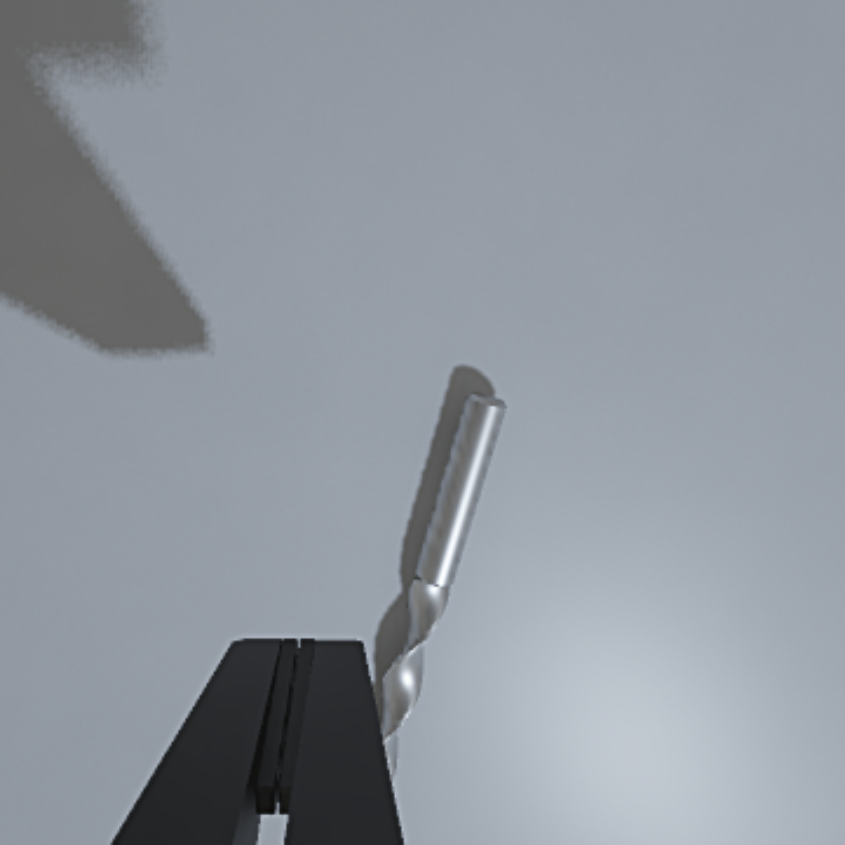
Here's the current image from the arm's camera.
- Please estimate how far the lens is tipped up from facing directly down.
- 16 degrees
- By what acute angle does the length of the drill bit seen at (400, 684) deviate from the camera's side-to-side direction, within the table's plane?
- 74 degrees
